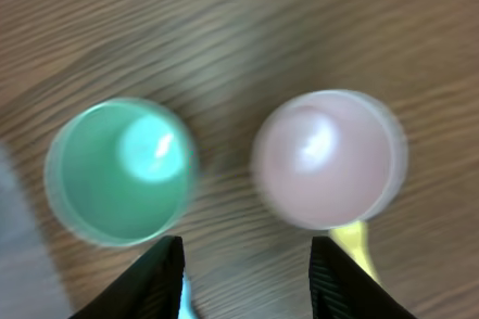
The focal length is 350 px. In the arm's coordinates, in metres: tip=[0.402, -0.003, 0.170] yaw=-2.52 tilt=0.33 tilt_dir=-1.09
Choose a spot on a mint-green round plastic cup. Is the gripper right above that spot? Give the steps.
Mint-green round plastic cup: at (121, 162)
Going straight down, the gripper lands at: (230, 149)
Gap right in the image ≈ -0.080 m
Gap up in the image ≈ -0.009 m
Image right, in the arm's axes = (cos(yaw), sin(yaw)) = (cos(-2.52), sin(-2.52)) = (-0.813, -0.582)
Image up, in the arm's axes = (-sin(yaw), cos(yaw)) = (0.582, -0.813)
Move = gap right × image right + gap up × image up = -0.080 × (-0.813, -0.582) + (-0.009) × (0.582, -0.813) = (0.060, 0.054) m
Goal = tip + move = (0.402, -0.003) + (0.060, 0.054) = (0.462, 0.051) m
Distance to move = √(0.060² + 0.054²) = 0.081 m
Lined up (within 0.02 m)? 0.081 ≥ 0.02, so no
